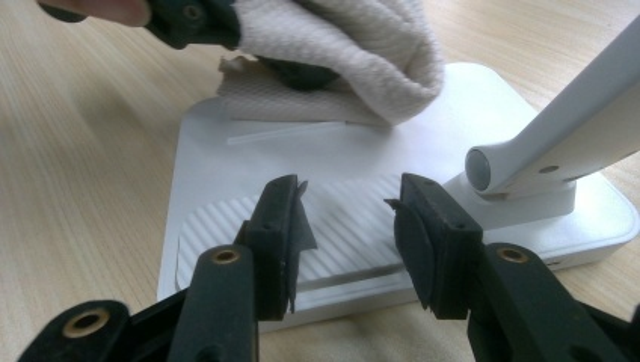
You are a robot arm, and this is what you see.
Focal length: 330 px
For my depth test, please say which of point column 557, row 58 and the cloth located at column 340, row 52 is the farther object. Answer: It's point column 557, row 58.
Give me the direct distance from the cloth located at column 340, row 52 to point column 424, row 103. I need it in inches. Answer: About 1.8 in.
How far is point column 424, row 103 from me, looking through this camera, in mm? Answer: Roughly 147 mm.
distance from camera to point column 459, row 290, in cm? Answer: That's 7.0 cm.
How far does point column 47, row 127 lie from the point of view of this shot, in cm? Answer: Somewhere near 18.7 cm.
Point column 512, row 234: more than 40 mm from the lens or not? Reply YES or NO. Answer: YES
